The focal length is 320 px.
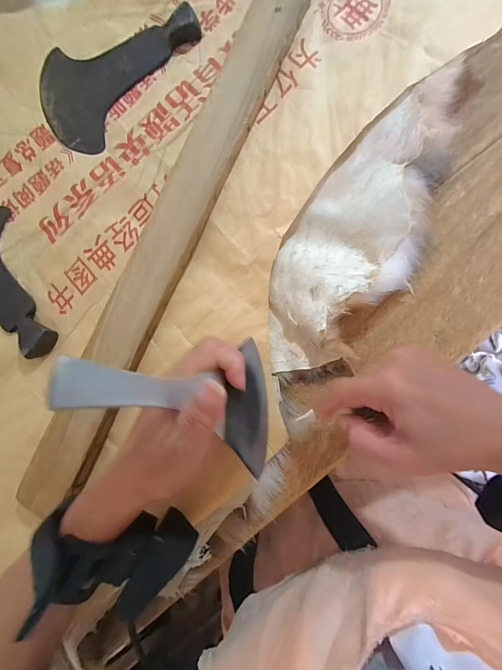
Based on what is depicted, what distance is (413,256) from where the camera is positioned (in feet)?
0.823

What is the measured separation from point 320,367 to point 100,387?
0.168m

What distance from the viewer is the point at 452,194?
0.264m

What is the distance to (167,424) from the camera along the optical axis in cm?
18.5

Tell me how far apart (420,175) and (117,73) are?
0.301 m

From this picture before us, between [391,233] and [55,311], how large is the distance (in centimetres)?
30.2

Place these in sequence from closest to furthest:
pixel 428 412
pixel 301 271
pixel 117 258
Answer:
pixel 428 412 → pixel 301 271 → pixel 117 258

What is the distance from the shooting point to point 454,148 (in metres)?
0.267

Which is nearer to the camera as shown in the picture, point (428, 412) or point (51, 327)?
point (428, 412)

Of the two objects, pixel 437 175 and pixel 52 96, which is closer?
pixel 437 175

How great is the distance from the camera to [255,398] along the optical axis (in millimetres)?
231

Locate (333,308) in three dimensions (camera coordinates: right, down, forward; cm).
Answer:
(6.6, -2.1, 24.9)

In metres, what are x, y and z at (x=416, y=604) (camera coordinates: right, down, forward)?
(0.098, 0.159, 0.187)

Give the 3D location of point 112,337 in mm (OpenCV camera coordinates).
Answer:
(-116, 2, 269)

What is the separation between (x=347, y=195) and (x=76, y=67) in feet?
0.992

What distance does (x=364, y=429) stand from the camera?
20.1 centimetres

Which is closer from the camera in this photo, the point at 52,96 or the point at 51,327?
the point at 51,327

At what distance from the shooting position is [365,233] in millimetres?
259

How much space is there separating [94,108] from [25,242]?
0.147 metres

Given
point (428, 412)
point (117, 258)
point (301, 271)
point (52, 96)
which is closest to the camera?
point (428, 412)

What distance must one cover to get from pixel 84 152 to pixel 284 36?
0.685ft

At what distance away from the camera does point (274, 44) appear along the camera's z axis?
0.870ft

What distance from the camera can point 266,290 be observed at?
0.267 m
